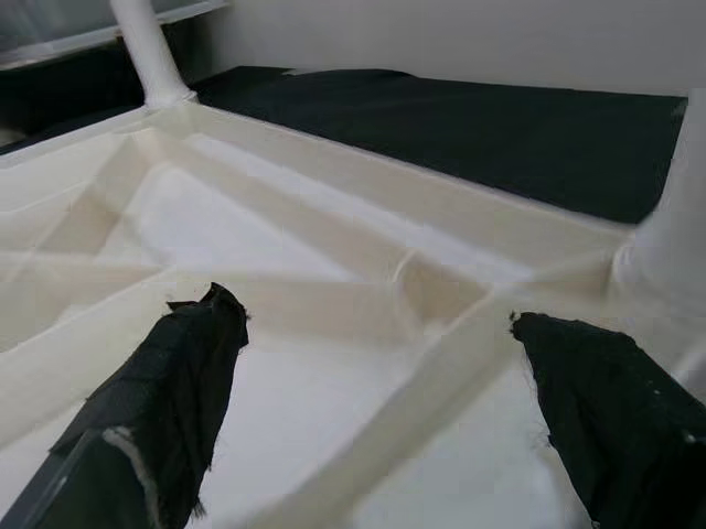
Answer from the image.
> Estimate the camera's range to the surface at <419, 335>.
The surface at <419, 335> sits about 0.182 meters away.
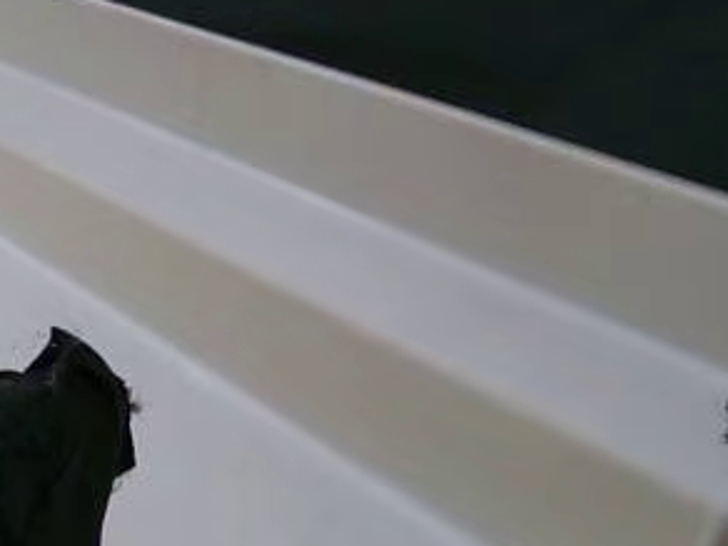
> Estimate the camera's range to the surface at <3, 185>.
The surface at <3, 185> sits about 0.241 meters away.
